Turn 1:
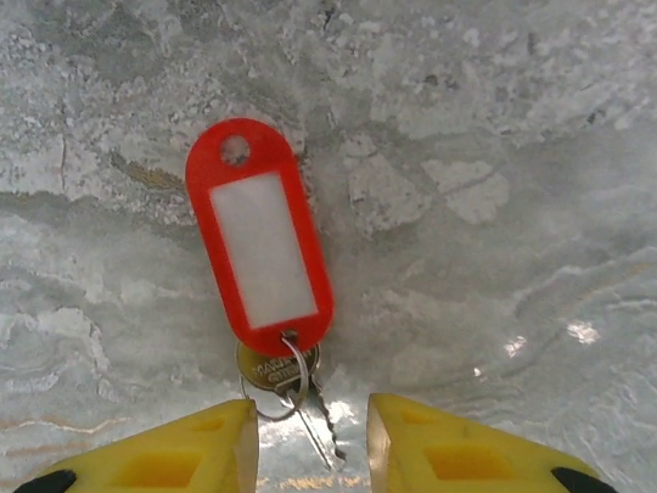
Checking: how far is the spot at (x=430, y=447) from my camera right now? 7.2 centimeters
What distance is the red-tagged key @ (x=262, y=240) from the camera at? 9.7 centimeters
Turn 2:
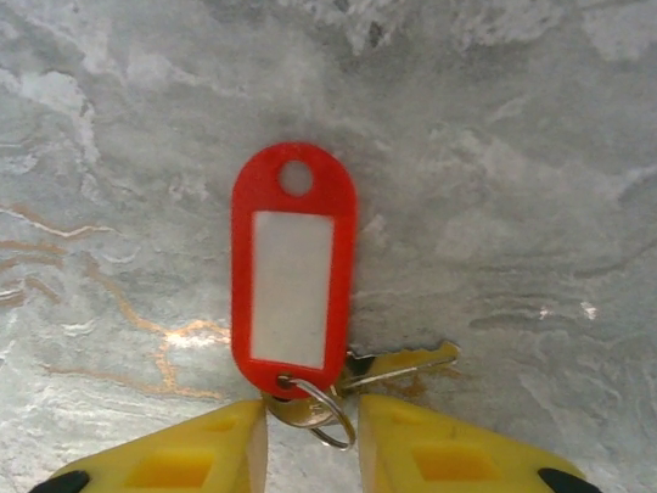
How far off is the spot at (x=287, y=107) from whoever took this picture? 7.8 centimeters
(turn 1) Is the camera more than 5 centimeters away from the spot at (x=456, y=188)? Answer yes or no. Yes
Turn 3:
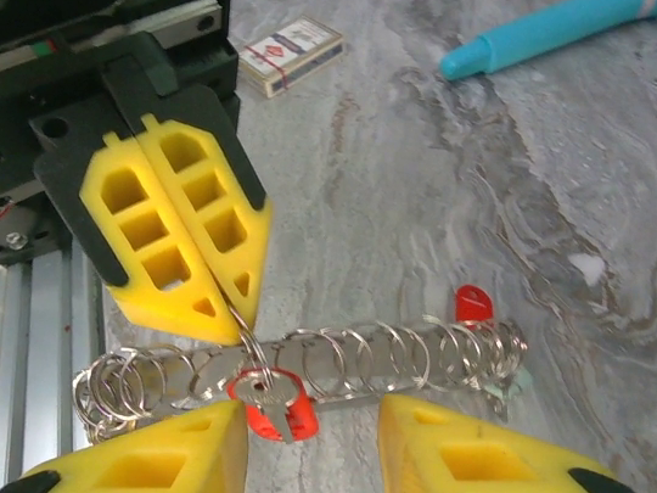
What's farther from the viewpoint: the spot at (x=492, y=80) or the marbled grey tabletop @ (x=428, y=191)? The spot at (x=492, y=80)
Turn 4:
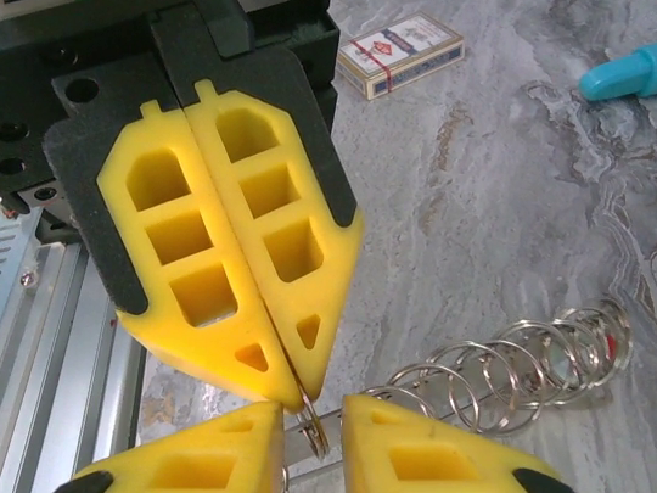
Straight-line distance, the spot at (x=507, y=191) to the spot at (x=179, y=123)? 24.4 centimeters
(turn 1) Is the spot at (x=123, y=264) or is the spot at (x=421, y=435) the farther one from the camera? The spot at (x=123, y=264)
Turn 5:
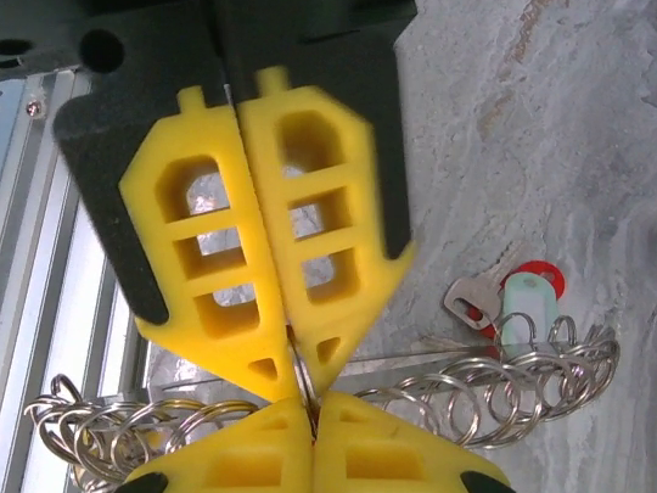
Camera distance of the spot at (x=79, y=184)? 7.0 centimeters
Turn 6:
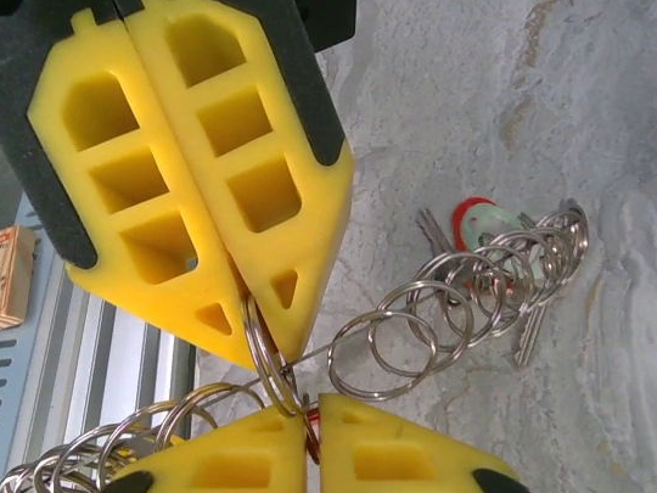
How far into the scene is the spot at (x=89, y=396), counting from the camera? 23.7 centimeters
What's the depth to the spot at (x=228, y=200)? 7.6 centimeters
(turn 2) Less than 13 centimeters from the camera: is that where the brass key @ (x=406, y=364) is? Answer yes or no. Yes
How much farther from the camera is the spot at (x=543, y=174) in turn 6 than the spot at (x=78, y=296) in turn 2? 13.3 centimeters
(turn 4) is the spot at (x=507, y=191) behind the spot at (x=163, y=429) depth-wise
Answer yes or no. Yes
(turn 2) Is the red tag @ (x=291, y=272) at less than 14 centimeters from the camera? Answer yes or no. Yes
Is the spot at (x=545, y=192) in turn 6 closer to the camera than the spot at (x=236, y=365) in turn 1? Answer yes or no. No
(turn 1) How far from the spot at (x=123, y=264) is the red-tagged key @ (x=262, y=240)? 3.1 centimeters
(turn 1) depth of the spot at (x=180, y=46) 9.0 centimeters
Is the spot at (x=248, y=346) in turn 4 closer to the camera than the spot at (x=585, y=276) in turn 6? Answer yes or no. Yes
